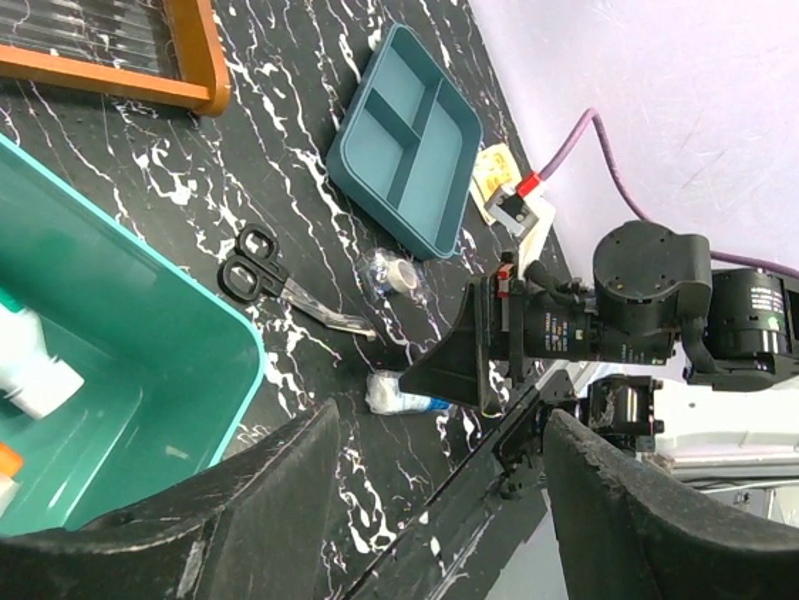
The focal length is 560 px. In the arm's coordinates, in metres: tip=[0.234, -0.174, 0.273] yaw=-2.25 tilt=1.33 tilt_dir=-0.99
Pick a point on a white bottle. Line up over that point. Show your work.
White bottle: at (39, 383)
Going straight down, the gripper lands at: (81, 468)
Gap right in the image: about -0.037 m
Gap up in the image: about 0.035 m
Image right, in the arm's axes = (cos(yaw), sin(yaw)) = (cos(-2.25), sin(-2.25)) = (-0.628, -0.778)
Image up, in the arm's axes = (-sin(yaw), cos(yaw)) = (0.778, -0.628)
Move = gap right * image right + gap up * image up = -0.037 * (-0.628, -0.778) + 0.035 * (0.778, -0.628) = (0.050, 0.007) m
Target = tip + move = (0.234, -0.174) + (0.050, 0.007) = (0.284, -0.167) m
Length of the move = sqrt(0.050^2 + 0.007^2) = 0.050 m
Lined up before the move (within 0.02 m)? 0.050 >= 0.02, so no
